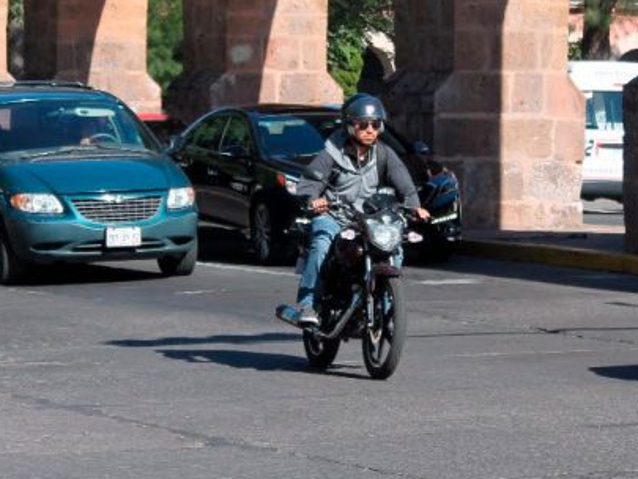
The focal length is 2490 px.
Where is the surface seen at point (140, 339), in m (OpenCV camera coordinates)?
(-1.09, 0.61, 15.26)

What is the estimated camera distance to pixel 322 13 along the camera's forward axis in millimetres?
31518

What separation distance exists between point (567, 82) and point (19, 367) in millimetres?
14378

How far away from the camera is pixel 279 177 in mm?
22151

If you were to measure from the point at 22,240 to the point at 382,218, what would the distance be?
22.8ft

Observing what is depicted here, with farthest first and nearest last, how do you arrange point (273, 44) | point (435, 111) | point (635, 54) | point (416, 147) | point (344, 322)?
1. point (635, 54)
2. point (273, 44)
3. point (435, 111)
4. point (416, 147)
5. point (344, 322)

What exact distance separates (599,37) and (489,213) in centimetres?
2831

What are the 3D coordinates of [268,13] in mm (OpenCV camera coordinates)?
(-637, -2856, 31434)

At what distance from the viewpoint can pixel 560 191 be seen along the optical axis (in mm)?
27064

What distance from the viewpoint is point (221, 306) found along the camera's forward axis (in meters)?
17.6

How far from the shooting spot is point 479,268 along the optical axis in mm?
21810

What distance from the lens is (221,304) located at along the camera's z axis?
1773cm

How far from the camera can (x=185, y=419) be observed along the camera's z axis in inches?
445

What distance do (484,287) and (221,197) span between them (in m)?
4.62

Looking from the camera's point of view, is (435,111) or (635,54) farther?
(635,54)

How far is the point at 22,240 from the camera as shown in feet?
63.7

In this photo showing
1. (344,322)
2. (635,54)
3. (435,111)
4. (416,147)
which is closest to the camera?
(344,322)

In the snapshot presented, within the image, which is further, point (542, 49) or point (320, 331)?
point (542, 49)

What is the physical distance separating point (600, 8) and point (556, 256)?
104ft

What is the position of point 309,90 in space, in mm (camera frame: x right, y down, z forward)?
(-120, -1896, 31672)

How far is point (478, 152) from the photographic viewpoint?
2678 centimetres

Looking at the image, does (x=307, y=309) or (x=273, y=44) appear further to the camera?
(x=273, y=44)

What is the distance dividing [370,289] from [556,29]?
47.2 feet
